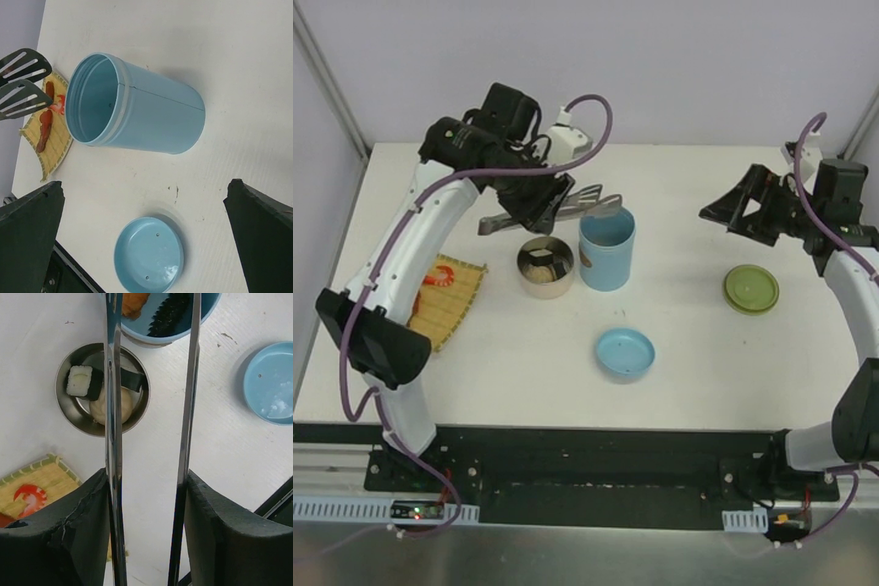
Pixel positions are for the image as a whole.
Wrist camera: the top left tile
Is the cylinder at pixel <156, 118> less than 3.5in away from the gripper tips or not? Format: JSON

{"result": false}

